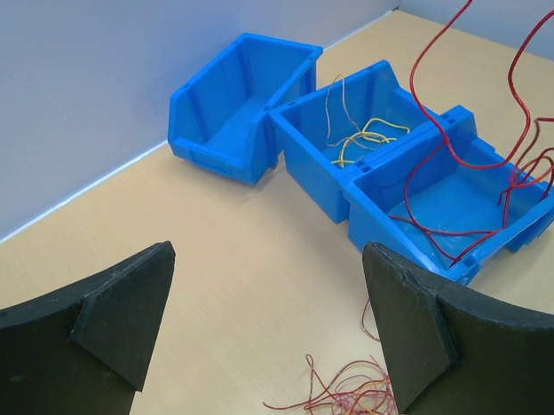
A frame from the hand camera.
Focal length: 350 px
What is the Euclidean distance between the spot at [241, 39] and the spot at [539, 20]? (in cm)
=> 56.4
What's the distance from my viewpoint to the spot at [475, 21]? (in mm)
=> 733
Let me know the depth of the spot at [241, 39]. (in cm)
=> 57.6
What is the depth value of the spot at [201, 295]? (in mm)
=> 430
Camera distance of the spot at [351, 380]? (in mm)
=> 357
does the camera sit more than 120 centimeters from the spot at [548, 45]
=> Nope.
